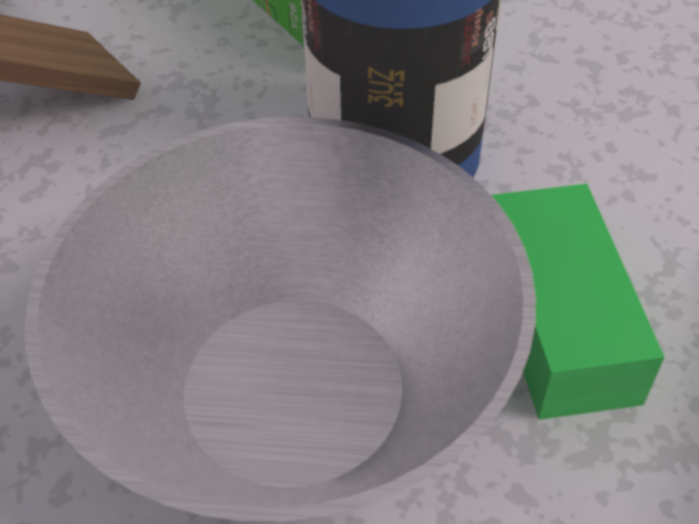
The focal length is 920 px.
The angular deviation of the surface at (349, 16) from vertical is 1 degree.
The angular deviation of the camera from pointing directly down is 40 degrees.
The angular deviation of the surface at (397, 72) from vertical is 0 degrees.
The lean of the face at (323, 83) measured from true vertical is 0 degrees.
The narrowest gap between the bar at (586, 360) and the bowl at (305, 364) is 0.6 inches.
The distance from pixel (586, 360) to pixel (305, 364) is 3.2 inches.
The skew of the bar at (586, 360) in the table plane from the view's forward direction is 7 degrees.
